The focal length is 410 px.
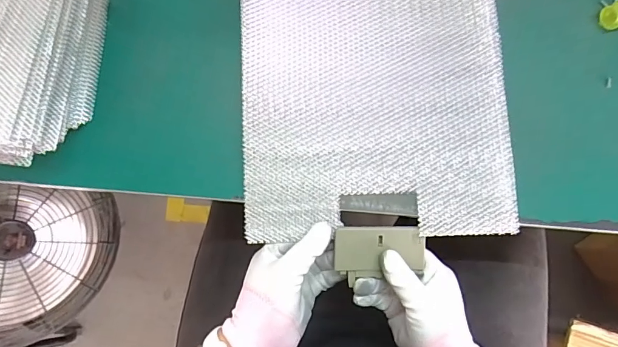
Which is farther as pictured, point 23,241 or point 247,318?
point 23,241

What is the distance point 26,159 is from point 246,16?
0.231 m

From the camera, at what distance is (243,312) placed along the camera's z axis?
13.97 inches

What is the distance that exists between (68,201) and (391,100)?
798mm

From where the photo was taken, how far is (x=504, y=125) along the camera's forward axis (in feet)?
1.252

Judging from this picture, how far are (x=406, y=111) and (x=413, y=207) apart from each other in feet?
0.301

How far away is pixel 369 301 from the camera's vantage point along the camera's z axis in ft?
1.285

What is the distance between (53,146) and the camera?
34.7cm

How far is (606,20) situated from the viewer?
0.398 metres

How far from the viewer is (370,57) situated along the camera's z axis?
39.8cm

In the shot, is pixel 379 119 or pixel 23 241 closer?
pixel 379 119

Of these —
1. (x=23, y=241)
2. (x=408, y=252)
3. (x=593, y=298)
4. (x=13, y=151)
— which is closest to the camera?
(x=13, y=151)

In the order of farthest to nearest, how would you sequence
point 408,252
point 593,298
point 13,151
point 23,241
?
point 593,298 > point 23,241 > point 408,252 > point 13,151

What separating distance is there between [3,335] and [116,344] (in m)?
0.300

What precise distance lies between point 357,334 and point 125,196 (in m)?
0.799

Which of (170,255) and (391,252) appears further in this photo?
(170,255)

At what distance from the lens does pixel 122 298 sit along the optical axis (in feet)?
3.606

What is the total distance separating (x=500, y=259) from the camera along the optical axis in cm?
54.6

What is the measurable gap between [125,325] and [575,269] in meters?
1.221

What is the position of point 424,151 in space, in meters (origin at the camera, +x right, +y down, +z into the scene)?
(0.109, -0.020, 0.385)

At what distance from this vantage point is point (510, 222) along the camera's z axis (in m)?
0.372

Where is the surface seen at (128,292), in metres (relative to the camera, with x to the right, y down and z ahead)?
(-0.490, 0.324, 1.104)

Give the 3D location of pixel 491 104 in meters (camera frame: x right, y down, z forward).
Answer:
(0.173, -0.065, 0.386)
